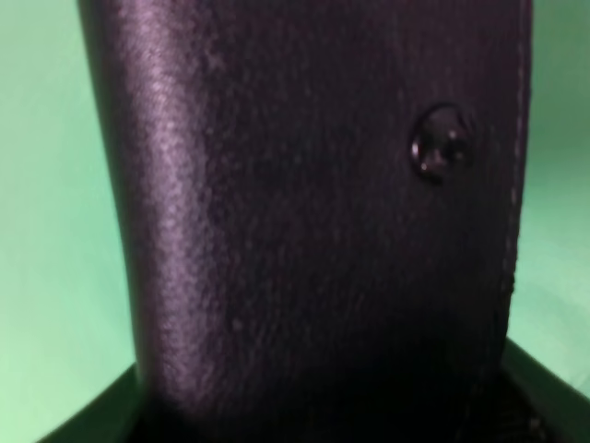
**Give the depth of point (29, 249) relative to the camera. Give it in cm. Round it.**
35 centimeters

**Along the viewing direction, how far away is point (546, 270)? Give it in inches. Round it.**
13 inches

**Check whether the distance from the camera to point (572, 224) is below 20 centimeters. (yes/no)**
no

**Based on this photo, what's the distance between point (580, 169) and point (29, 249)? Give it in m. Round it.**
0.33 meters

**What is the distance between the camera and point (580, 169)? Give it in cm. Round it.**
32 centimeters

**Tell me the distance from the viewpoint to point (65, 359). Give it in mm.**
361 millimeters

